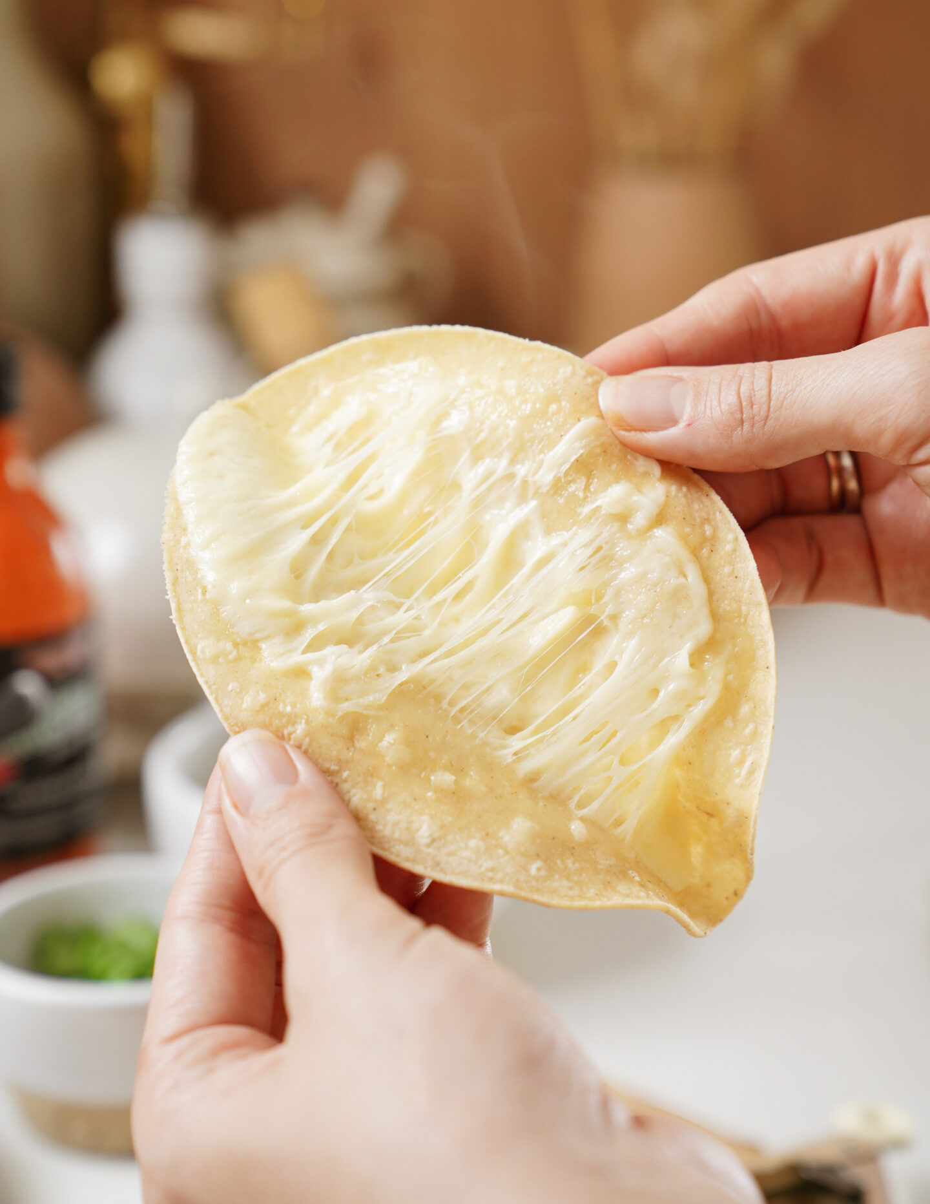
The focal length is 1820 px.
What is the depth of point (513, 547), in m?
0.38
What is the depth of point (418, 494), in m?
0.38
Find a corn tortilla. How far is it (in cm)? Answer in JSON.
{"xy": [496, 655], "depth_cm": 37.2}
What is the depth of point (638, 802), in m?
0.37
